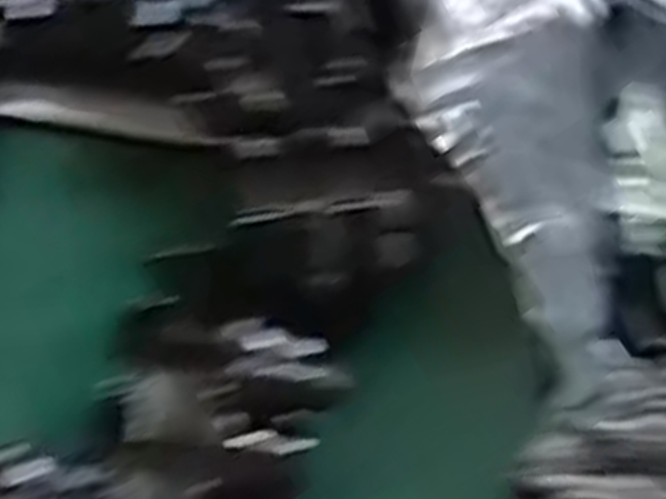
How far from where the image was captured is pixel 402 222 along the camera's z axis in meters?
0.43

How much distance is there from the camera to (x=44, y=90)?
52.1 centimetres

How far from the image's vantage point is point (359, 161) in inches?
18.44

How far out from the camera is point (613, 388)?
38.7 centimetres

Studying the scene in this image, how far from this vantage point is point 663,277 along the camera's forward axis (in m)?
0.43

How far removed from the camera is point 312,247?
1.366 feet

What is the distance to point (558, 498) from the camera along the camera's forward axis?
1.172 feet

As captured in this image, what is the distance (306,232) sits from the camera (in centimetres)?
41.8
